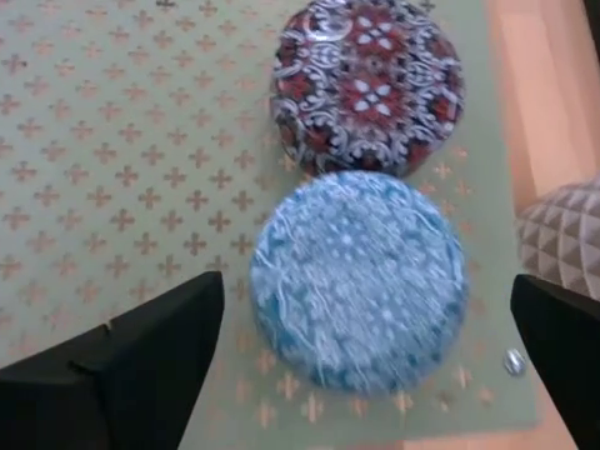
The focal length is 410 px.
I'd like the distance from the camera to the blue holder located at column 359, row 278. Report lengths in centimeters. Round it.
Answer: about 11 cm
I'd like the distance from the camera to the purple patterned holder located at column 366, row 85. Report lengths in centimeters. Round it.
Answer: about 12 cm
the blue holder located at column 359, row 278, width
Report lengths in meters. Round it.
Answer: about 0.06 m
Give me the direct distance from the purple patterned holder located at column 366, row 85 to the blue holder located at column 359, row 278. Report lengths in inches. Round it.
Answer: about 2 in
